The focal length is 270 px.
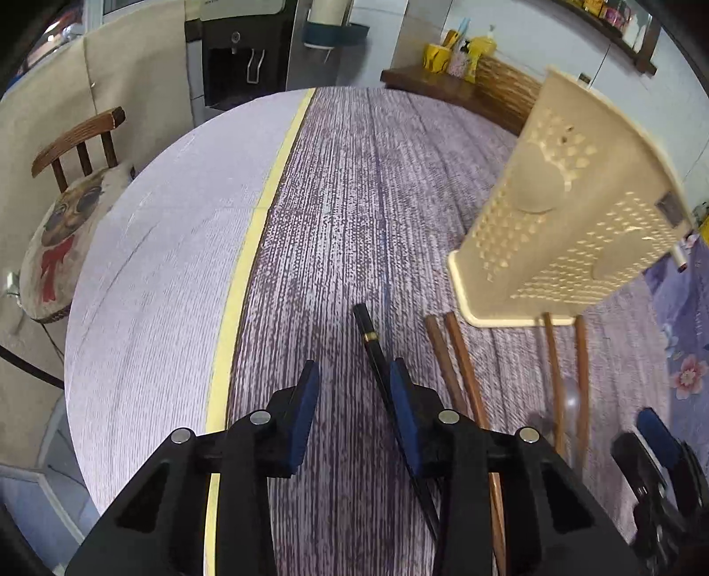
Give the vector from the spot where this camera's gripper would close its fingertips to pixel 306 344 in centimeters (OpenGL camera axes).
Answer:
(-2.6, 0.9, -1.4)

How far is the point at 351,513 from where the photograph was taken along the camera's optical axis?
0.10 meters

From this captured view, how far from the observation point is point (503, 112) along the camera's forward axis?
1.690 ft

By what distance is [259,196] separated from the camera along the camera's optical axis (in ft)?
0.64

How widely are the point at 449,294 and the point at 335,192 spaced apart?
0.393ft

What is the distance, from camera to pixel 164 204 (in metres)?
0.18

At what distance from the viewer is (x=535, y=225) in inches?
4.17

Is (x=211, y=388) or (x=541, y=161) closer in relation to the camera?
(x=541, y=161)

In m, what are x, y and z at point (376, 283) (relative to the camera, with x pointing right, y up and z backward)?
(0.014, 0.009, -0.172)

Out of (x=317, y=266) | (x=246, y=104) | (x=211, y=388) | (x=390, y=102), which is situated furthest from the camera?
(x=390, y=102)

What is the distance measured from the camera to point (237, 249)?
0.546 ft

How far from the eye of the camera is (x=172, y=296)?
142 millimetres

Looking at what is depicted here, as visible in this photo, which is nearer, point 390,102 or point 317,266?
point 317,266

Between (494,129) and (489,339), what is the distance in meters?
0.46

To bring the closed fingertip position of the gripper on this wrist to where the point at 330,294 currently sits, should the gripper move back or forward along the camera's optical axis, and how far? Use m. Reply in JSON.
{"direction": "forward", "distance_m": 0.032}

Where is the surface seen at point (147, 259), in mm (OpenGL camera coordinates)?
(-147, 27, -150)

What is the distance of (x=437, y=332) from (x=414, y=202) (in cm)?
11.9

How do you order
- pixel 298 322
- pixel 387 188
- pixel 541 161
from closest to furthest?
pixel 541 161, pixel 298 322, pixel 387 188

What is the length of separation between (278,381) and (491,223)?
149 millimetres

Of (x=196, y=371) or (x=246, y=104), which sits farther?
(x=246, y=104)

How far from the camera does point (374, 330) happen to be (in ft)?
0.49

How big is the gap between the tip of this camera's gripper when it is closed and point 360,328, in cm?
2.8

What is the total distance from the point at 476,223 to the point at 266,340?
14.7cm

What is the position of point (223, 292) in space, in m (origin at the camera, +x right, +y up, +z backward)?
(-0.079, 0.003, -0.151)

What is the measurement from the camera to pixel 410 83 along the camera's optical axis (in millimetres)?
528

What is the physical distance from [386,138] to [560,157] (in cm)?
23.7

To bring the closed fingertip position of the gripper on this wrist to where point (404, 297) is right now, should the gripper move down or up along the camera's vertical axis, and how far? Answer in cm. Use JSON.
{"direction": "up", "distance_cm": 3.5}
